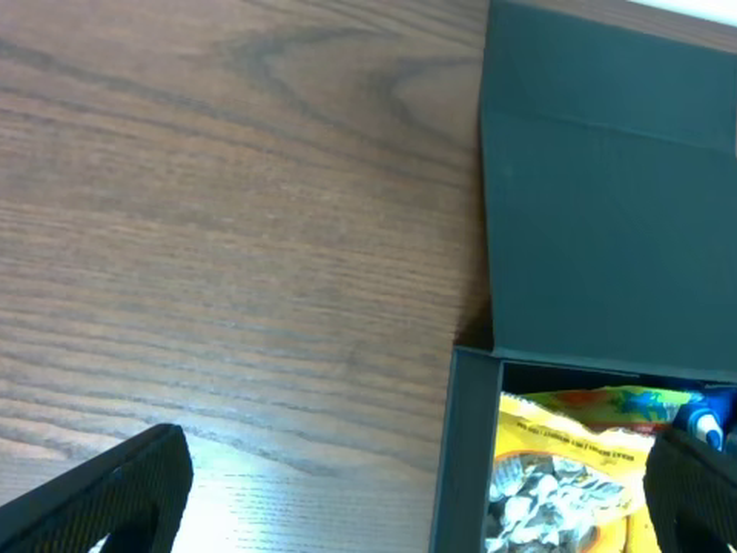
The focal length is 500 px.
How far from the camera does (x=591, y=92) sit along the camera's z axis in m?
0.34

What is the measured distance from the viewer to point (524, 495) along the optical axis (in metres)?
0.26

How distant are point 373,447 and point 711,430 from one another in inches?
8.32

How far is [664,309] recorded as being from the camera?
0.873ft

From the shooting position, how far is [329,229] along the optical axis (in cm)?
32.1

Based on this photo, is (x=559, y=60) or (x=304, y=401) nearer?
(x=304, y=401)

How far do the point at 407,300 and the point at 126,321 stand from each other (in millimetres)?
169

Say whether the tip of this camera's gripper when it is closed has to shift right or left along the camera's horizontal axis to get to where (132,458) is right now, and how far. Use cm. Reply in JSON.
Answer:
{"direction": "left", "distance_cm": 4.5}

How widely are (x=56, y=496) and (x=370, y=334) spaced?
9.98 inches

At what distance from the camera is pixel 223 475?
306mm

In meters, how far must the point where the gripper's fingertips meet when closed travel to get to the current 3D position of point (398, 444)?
0.23

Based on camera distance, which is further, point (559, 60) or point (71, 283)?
point (559, 60)

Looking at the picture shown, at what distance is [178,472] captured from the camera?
96 mm

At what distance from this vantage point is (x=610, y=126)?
0.34 metres

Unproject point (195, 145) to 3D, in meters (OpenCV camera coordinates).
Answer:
(-0.106, -0.081, 0.318)

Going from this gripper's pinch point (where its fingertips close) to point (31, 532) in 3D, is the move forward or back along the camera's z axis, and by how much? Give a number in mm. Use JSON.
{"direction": "back", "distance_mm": 32}

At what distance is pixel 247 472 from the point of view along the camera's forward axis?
307 mm

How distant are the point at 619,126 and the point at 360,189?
191mm

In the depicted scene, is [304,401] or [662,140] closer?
[304,401]

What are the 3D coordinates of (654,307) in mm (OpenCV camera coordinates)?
(161, 18, 266)

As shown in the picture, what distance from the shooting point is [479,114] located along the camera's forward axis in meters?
0.33

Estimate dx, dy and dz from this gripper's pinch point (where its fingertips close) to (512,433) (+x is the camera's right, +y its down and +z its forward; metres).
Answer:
(0.070, 0.051, 0.168)

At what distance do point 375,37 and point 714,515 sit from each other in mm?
330

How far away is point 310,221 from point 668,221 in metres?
0.23

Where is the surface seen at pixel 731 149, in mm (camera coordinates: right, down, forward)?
(272, -95, 347)
